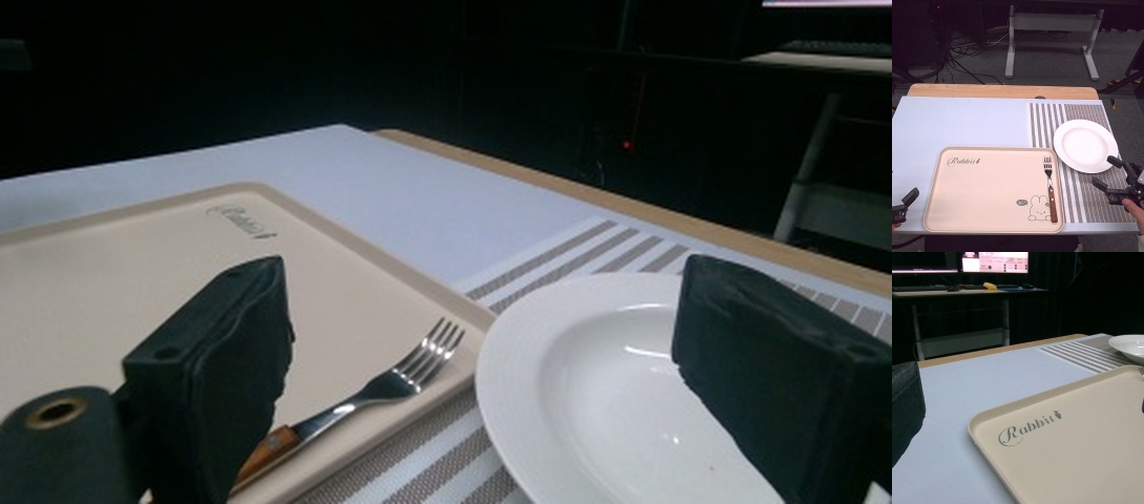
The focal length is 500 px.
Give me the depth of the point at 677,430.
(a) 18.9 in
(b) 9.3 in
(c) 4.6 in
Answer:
b
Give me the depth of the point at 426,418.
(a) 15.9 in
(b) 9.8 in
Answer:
b
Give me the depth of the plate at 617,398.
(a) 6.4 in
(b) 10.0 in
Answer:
b
